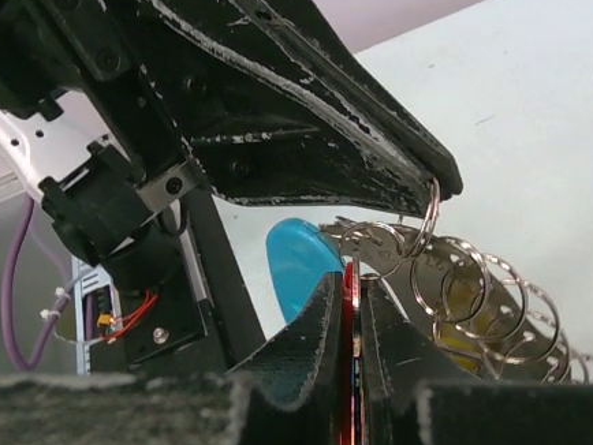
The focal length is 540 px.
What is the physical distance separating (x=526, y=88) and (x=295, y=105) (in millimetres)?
541

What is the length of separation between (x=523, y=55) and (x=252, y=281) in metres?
0.444

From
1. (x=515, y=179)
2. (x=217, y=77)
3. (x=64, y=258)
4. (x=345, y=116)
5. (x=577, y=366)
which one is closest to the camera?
(x=345, y=116)

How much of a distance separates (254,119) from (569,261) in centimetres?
36.3

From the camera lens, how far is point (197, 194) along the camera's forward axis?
62.9 centimetres

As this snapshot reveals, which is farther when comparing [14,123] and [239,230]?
[239,230]

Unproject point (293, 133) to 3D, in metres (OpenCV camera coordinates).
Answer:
(-0.001, -0.025, 0.152)

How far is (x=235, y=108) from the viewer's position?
0.548 ft

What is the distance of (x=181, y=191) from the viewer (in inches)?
7.44

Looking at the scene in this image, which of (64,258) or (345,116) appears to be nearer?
(345,116)

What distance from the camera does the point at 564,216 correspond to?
46.0cm

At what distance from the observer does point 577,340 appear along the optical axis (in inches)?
14.92

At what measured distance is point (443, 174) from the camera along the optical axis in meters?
0.134

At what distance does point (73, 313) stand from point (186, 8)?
0.474m

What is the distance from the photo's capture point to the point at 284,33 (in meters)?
0.142

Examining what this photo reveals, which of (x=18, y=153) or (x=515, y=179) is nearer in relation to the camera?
(x=18, y=153)

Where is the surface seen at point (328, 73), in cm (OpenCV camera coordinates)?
(0.9, -3.9, 13.9)

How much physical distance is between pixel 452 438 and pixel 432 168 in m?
0.110

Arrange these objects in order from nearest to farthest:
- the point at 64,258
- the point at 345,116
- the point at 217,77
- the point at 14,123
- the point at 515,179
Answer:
1. the point at 345,116
2. the point at 217,77
3. the point at 14,123
4. the point at 515,179
5. the point at 64,258

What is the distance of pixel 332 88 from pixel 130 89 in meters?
0.074

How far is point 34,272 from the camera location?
61.0cm

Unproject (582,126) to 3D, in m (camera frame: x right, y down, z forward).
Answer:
(0.300, -0.102, 0.531)

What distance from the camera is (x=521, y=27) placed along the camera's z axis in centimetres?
69.0
